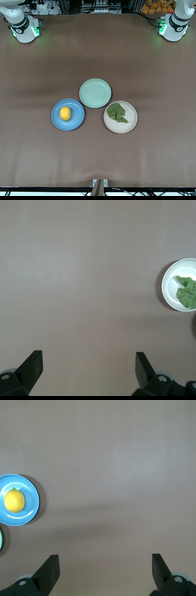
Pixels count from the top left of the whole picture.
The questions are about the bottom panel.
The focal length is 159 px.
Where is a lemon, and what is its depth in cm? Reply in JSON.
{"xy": [15, 501], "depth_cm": 55.4}
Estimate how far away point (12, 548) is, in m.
0.634
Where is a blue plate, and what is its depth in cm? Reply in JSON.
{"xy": [30, 502], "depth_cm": 60.4}
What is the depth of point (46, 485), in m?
0.607
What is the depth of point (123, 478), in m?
0.603
